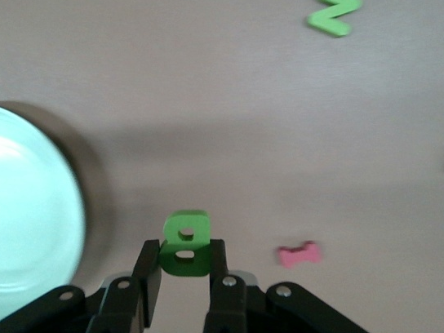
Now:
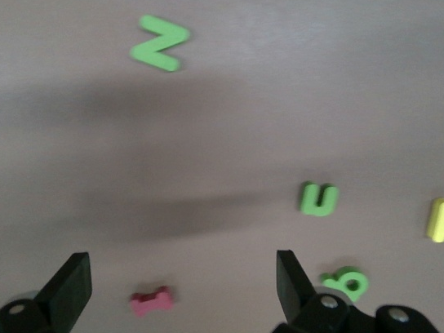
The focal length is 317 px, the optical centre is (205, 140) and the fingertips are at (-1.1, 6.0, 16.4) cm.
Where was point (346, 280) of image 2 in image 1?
out of view
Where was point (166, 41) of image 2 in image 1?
[341, 9]
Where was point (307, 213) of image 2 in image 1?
out of view
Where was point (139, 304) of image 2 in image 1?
[289, 256]
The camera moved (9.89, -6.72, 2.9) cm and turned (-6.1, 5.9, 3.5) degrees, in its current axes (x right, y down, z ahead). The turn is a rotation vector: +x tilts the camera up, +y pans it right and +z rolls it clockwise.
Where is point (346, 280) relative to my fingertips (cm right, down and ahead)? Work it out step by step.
Same point in image 1: out of view, so can't triangulate
Depth ≈ 24.6 cm
Right of the camera ≈ 11.1 cm
Down from the camera ≈ 11.0 cm
Offset = (right, down, depth) - fingertips = (11.1, 11.0, 24.6) - (-1.1, 6.0, 16.4) = (12.2, 5.0, 8.2) cm
Between the fingers? no
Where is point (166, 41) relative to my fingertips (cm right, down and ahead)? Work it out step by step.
Same point in image 1: (341, 9)
Lens distortion: small
Corrected for the turn = (341, 9) rotated by (6.1, -5.9, -3.5) degrees = (301, -34)
Disparity in x = 301 - 166 = 135 px
Pixels from centre = 301 - 205 = 96 px
Depth = (focal length × move right - pixels from centre × move ahead) / disparity = (317 × 9.89 - 96 × 2.9) / 135 = (3135.13 - 278.4) / 135 = 2856.73 / 135 = 21.2 cm
Right of the camera = (x - centre x) × depth / focal length = (166 - 205) × 21.2 / 317 = -2.6 cm
Down from the camera = (y - centre y) × depth / focal length = (41 - 140) × 21.2 / 317 = -6.6 cm
Offset = (right, down, depth) - fingertips = (-2.6, -6.6, 21.2) - (-1.1, 6.0, 16.4) = (-1.5, -12.6, 4.8) cm
Between the fingers? no
